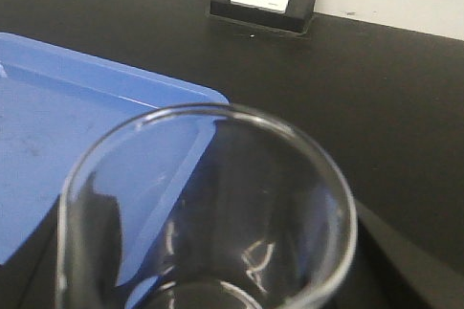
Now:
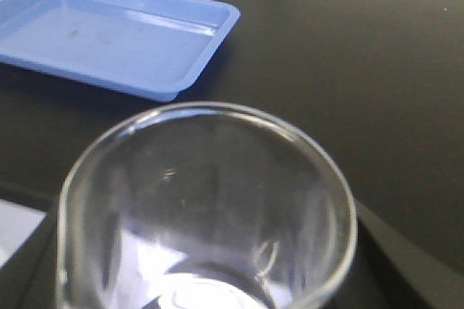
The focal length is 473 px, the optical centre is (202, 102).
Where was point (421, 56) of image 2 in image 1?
out of view
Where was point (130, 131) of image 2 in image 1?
moved
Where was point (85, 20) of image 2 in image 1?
[17, 108]
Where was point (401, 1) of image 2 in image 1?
[458, 77]
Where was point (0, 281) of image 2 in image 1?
on the gripper
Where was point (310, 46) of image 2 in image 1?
hidden
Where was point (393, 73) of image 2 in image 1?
[455, 220]
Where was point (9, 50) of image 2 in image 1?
out of view
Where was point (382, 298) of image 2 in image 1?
on the gripper
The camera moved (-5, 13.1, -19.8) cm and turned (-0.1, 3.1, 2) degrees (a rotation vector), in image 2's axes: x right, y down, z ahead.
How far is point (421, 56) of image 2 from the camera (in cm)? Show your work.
In image 1: out of view, so can't triangulate
Estimated depth ≈ 65.8 cm
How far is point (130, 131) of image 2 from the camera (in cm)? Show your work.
In image 1: it moved, so can't triangulate
Estimated depth ≈ 11.3 cm
